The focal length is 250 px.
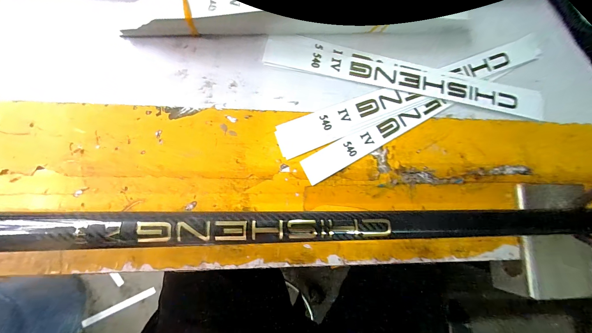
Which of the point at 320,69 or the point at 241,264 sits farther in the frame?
the point at 320,69

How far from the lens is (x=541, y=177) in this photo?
0.663 ft

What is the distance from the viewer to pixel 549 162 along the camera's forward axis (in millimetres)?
205

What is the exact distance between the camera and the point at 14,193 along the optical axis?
0.163 m

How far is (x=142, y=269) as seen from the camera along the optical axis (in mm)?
164

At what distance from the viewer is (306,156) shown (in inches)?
7.35

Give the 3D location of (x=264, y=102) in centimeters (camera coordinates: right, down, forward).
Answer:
(-2.4, -4.8, 19.0)

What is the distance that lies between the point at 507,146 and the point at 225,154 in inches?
8.71

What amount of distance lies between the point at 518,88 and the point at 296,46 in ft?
0.614

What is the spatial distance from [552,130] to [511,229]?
4.09 inches

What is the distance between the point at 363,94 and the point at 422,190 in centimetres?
8.7

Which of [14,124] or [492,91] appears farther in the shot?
[492,91]

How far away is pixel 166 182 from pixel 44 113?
0.308 feet

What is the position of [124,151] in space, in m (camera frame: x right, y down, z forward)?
(-0.118, -0.010, 0.174)

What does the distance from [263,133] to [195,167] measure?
0.175 feet

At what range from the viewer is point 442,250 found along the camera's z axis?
0.616 ft

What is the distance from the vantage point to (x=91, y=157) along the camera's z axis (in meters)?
0.171

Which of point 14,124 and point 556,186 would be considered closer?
point 14,124

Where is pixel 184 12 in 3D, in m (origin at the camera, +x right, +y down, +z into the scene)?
(-0.074, -0.103, 0.170)

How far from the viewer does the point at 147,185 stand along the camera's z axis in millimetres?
173

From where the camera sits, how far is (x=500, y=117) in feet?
0.680
